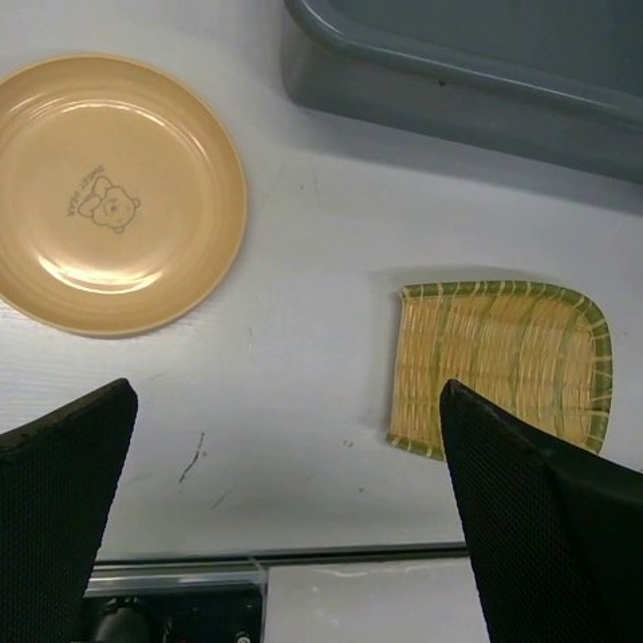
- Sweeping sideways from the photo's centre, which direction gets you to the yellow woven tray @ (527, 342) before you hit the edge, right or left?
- Right
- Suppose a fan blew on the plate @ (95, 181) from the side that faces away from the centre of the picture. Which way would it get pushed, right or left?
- Right
